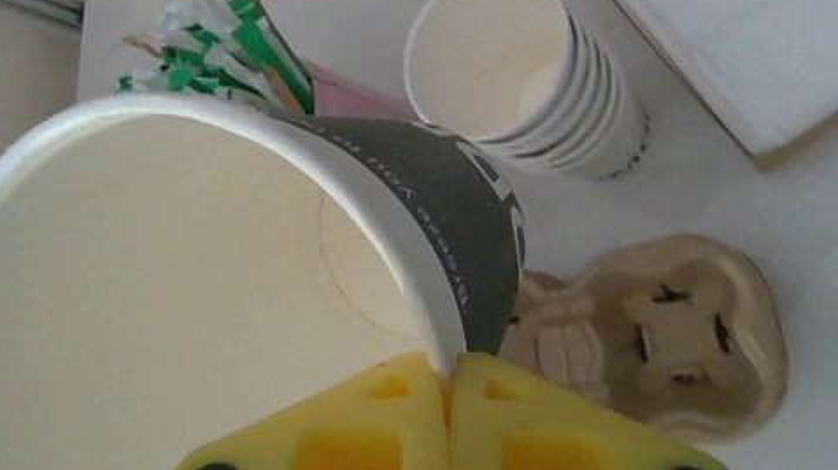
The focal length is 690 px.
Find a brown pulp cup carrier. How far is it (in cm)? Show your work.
Pixel: (665, 335)
Opposite edges: (538, 273), (786, 374)
Size in pixels = sqrt((786 - 538)^2 + (374 - 273)^2) = 268 px
Physical size: about 15.0 cm
Distance from the camera = focal length * physical size / size in pixels = 690 * 15.0 / 268 = 38.6 cm
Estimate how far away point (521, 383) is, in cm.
8.1
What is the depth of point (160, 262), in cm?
13.7
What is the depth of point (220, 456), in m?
0.065
